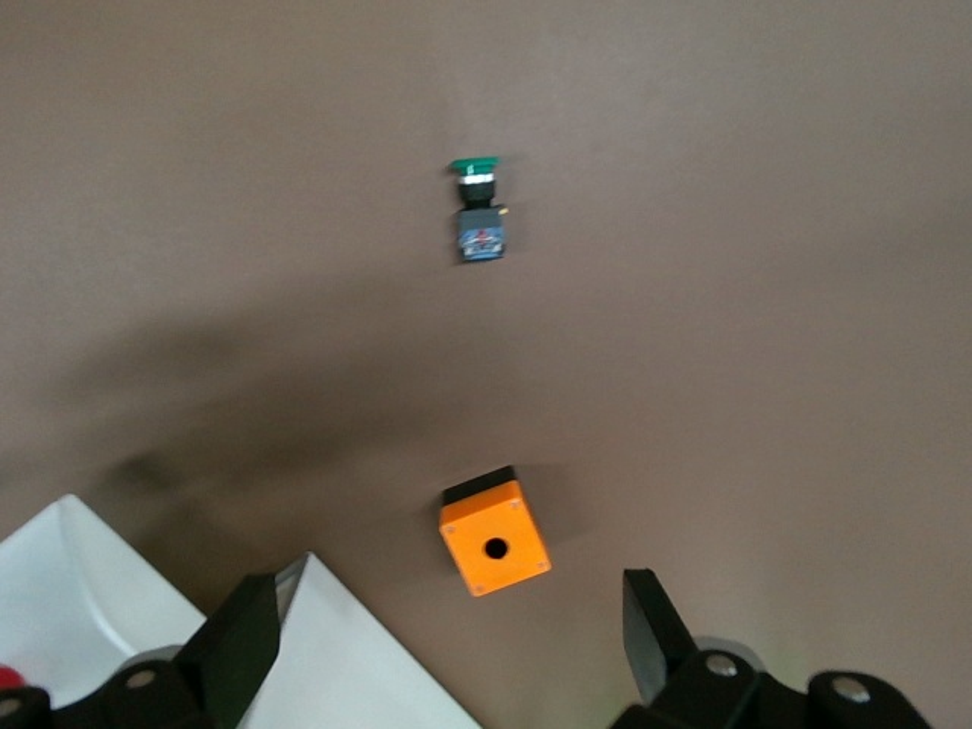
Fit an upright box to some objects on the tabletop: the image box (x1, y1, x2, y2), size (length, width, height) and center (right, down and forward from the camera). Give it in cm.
orange box: [439, 466, 551, 597], [8.2, 7.5, 6.2], [0.7, 14.5, 53.1] cm

